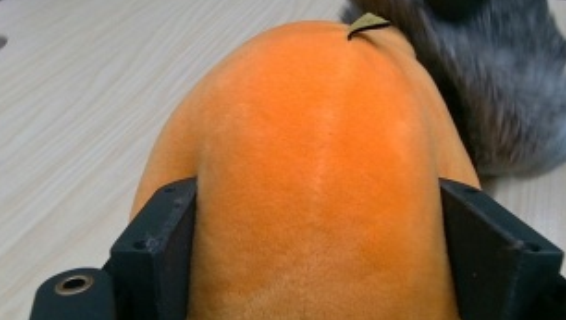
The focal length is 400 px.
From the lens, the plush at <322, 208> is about 78mm away.
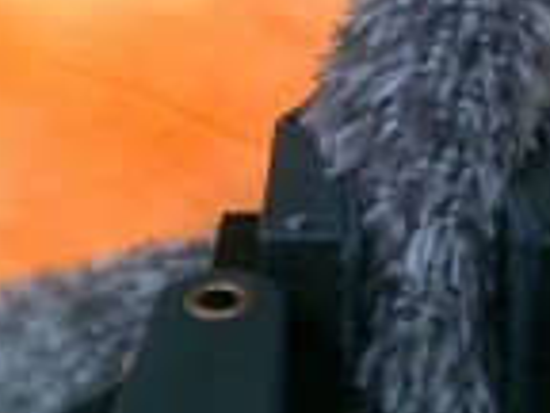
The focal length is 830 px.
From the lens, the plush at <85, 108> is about 131mm away.
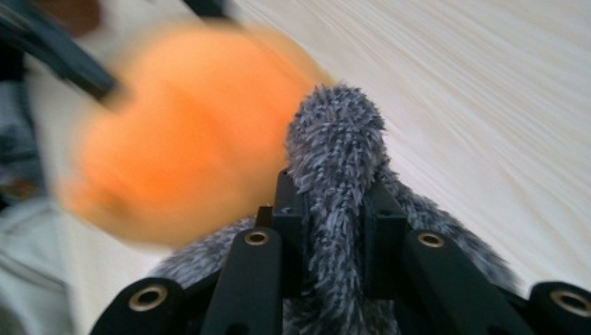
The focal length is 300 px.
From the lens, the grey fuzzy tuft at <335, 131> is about 89mm away.
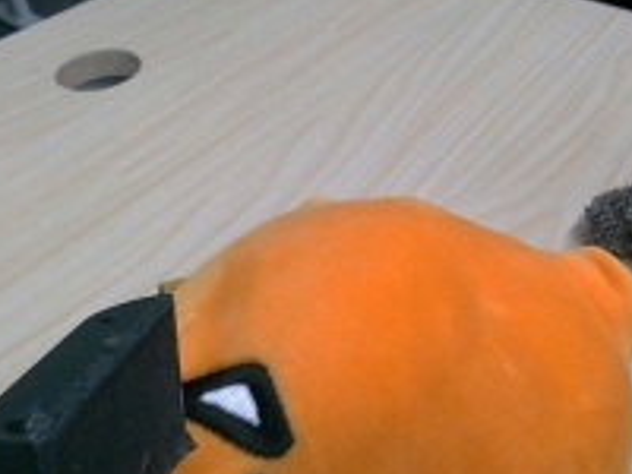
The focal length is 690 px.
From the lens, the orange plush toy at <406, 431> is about 117mm away.
